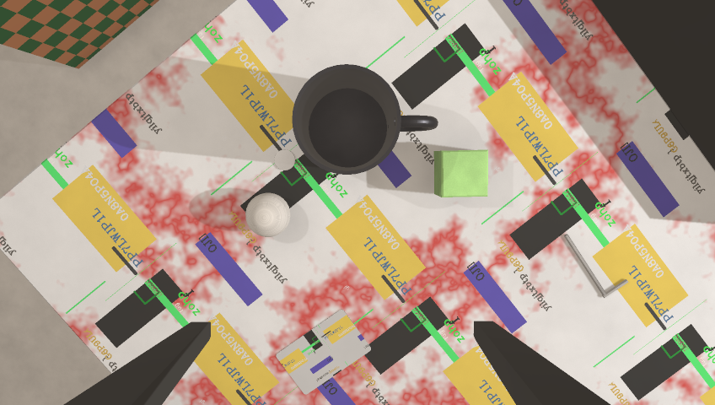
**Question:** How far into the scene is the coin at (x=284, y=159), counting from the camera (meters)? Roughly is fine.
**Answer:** 0.48m

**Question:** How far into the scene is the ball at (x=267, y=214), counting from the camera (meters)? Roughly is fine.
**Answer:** 0.45m

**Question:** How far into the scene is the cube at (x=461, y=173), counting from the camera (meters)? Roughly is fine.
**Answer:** 0.44m

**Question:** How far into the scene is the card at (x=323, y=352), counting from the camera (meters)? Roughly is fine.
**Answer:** 0.50m

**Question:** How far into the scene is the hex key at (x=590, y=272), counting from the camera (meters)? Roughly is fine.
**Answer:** 0.49m

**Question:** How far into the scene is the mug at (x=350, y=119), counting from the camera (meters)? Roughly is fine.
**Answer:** 0.48m

